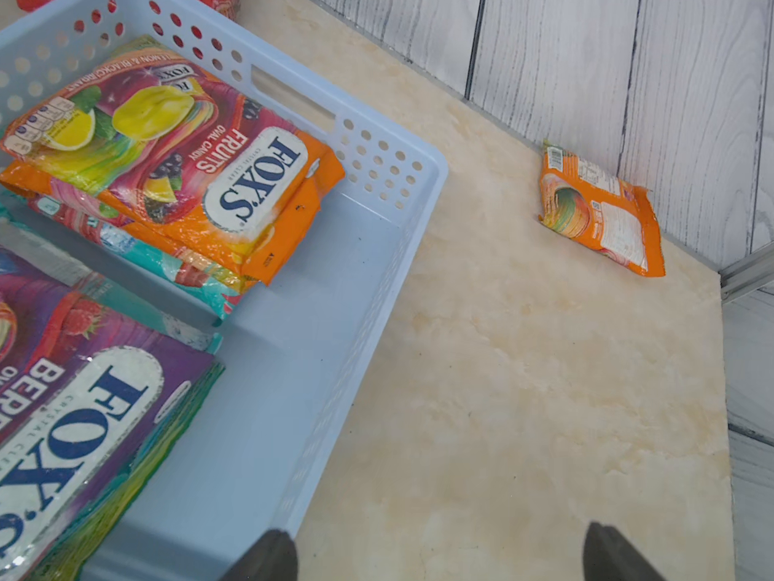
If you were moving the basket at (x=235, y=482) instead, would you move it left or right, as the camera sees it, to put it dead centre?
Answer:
right
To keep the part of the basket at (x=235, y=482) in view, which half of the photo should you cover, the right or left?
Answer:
right
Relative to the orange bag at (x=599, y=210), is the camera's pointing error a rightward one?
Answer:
no
